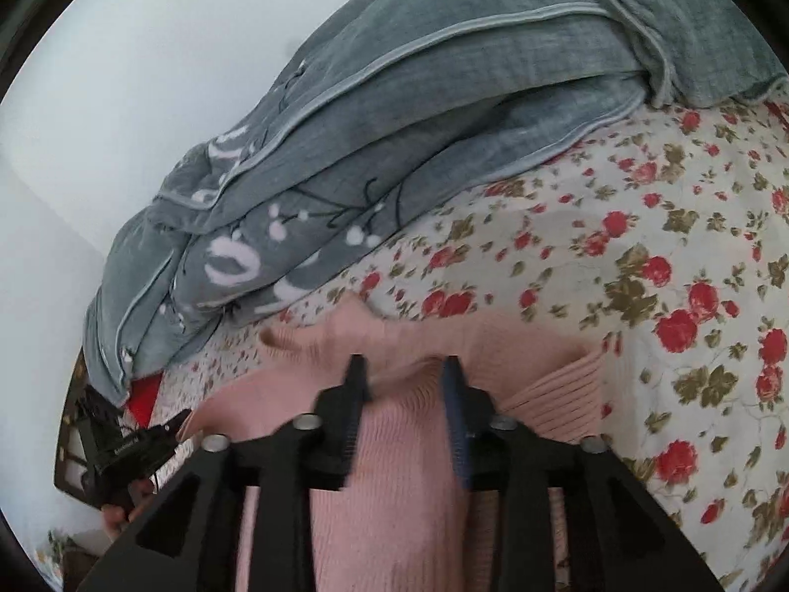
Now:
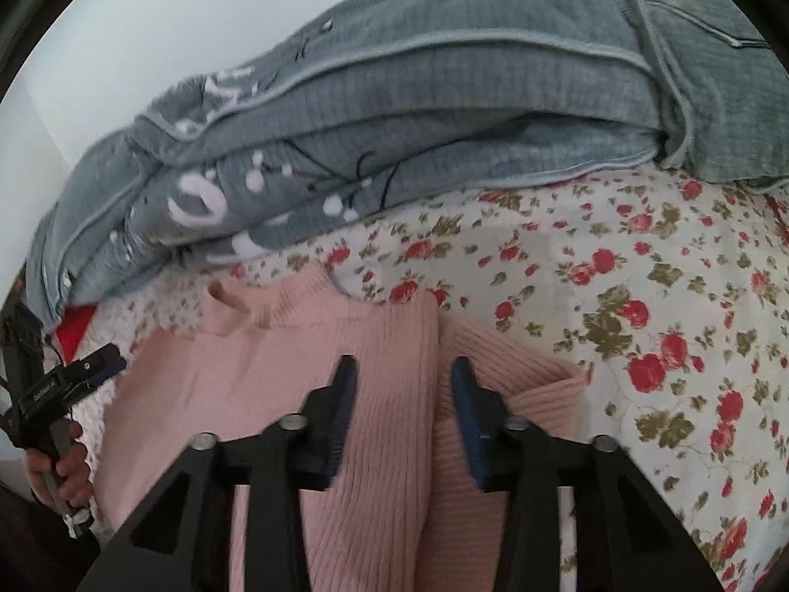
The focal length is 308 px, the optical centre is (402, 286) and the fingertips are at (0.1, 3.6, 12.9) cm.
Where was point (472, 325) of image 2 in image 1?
[498, 320]
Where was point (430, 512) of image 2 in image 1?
[473, 509]
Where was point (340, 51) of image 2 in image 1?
[315, 95]
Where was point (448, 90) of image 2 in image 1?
[422, 101]
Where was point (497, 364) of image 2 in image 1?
[519, 355]
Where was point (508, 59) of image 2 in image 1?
[467, 52]
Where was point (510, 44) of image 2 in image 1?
[463, 37]
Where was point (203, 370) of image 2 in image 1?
[267, 413]
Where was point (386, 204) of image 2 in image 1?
[401, 223]
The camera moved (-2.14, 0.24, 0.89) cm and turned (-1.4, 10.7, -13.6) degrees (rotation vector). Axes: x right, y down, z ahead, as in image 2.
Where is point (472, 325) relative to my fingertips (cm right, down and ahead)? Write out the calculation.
Match in image 1: (498, 320)
Lens distortion: small
Without the rotation = (498, 320) rotated by (1.4, -10.7, 13.6) degrees = (429, 325)
Disparity in x = 429 - 472 = -43 px
Pixels from centre = 429 - 402 = 27 px
Depth = (focal length × move right - pixels from centre × move ahead) / disparity = (308 × (-2.14) - 27 × 0.89) / (-43) = (-659.12 - 24.03) / (-43) = -683.15 / (-43) = 15.9 cm
Right of the camera = (x - centre x) × depth / focal length = (472 - 402) × 15.9 / 308 = 3.6 cm
Down from the camera = (y - centre y) × depth / focal length = (325 - 286) × 15.9 / 308 = 2.0 cm
Offset = (right, down, depth) - fingertips = (3.6, 2.0, 15.9) - (0.1, 3.6, 12.9) = (3.5, -1.6, 3.0) cm
Would the fingertips close on that exact spot? no
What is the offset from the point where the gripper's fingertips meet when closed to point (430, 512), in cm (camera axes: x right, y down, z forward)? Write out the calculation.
Match in image 1: (473, 509)
Lens distortion: significant, but it mostly cancels in the depth
Without the rotation = (473, 509) rotated by (1.4, -10.7, 13.6) degrees = (362, 499)
Disparity in x = 362 - 430 = -68 px
Pixels from centre = 362 - 402 = -40 px
Depth = (focal length × move right - pixels from centre × move ahead) / disparity = (308 × (-2.14) - (-40) × 0.89) / (-68) = (-659.12 - (-35.6)) / (-68) = -623.52 / (-68) = 9.2 cm
Right of the camera ≈ 1.0 cm
Down from the camera ≈ 8.4 cm
Offset = (right, down, depth) - fingertips = (1.0, 8.4, 9.2) - (0.1, 3.6, 12.9) = (0.9, 4.8, -3.7) cm
Would the fingertips close on that exact spot? no
